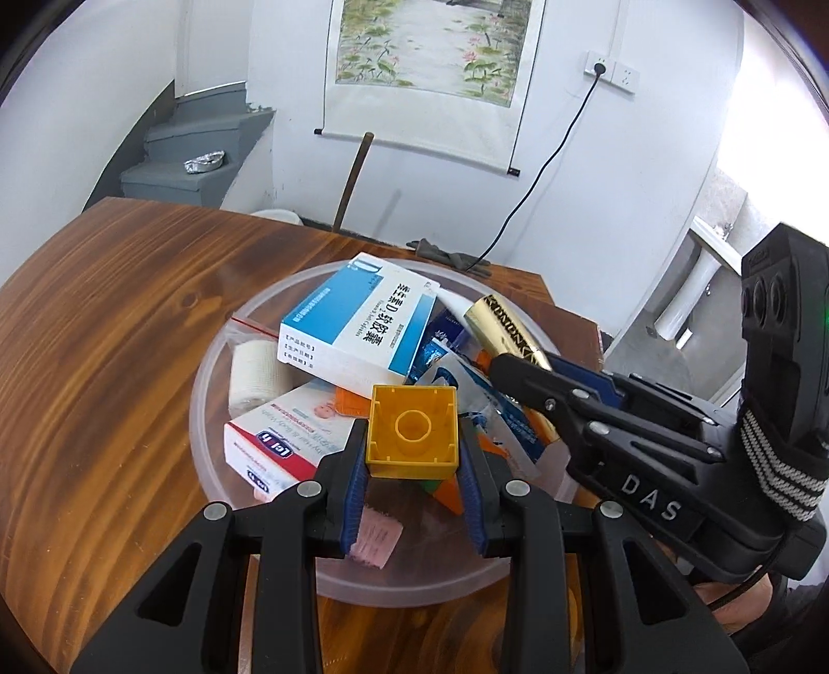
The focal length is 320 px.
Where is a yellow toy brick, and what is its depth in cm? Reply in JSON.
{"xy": [413, 422], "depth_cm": 10.5}
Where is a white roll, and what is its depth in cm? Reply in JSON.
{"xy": [260, 377], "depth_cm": 14.9}
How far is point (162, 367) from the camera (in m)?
0.181
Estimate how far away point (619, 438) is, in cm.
7.3
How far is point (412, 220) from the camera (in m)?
1.171
